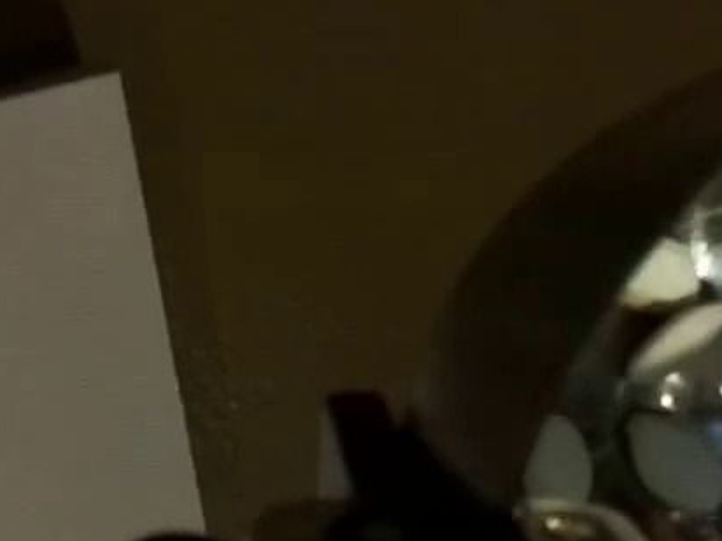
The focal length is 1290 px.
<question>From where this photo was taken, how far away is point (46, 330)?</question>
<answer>0.496 meters</answer>
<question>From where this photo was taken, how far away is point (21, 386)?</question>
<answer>0.492 meters</answer>
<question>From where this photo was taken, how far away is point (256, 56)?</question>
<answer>0.563 meters</answer>
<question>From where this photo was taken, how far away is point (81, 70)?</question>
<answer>0.504 meters</answer>
